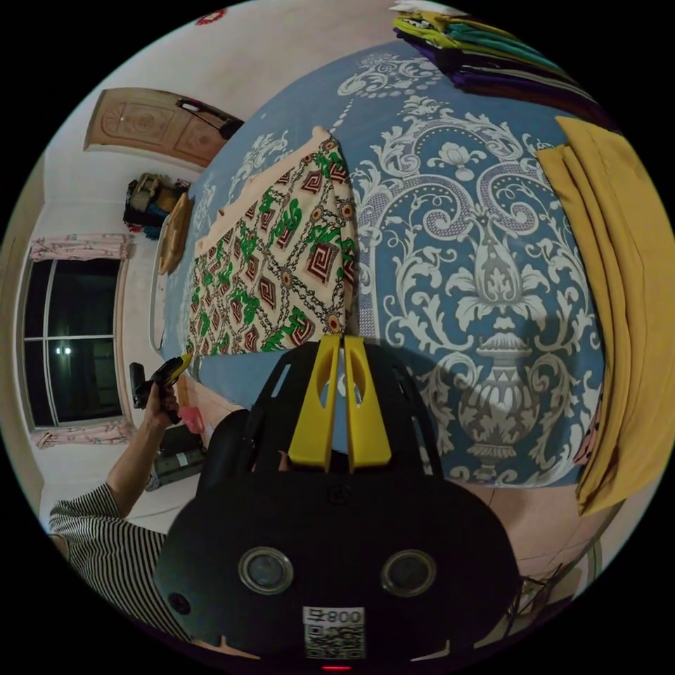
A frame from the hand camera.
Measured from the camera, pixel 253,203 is 41.0cm away.
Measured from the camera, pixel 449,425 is 19.8cm away.
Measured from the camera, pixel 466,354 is 19.1cm away.
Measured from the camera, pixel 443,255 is 20.2cm away.
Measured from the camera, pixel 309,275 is 30.5cm away.
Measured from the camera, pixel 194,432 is 284.3cm away.
